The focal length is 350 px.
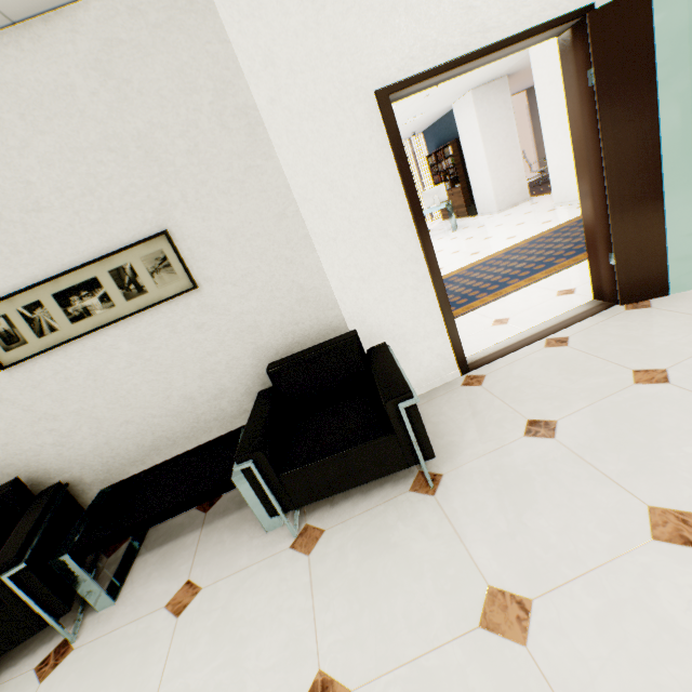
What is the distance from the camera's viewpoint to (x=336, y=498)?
2158mm

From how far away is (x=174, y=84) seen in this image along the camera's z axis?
1.99 metres

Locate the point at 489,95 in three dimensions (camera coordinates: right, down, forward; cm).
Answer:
(351, -614, 848)

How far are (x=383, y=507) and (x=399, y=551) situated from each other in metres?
0.29

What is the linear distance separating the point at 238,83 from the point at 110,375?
2038 millimetres

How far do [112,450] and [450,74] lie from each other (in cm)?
352

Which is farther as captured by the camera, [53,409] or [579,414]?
[53,409]

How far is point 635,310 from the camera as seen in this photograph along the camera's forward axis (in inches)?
109

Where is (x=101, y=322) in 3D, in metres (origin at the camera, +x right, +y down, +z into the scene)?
(-1.61, -0.15, 2.27)

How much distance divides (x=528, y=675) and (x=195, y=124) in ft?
9.74

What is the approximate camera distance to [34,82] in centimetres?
188

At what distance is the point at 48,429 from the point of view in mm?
2408

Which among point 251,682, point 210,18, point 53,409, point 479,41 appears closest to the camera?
point 251,682

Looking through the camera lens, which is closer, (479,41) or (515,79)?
(479,41)

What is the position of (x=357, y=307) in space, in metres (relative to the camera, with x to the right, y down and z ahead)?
(0.08, -0.28, 2.56)

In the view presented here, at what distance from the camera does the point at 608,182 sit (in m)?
2.57

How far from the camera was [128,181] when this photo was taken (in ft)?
6.82

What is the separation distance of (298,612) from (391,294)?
6.48 ft

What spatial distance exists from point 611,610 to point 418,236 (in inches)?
85.1

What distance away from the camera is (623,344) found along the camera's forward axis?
96.5 inches

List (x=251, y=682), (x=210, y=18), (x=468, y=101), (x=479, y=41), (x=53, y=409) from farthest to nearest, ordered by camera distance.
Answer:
1. (x=468, y=101)
2. (x=53, y=409)
3. (x=479, y=41)
4. (x=210, y=18)
5. (x=251, y=682)

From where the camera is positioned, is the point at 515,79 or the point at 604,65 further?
the point at 515,79

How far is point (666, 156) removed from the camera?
2668mm
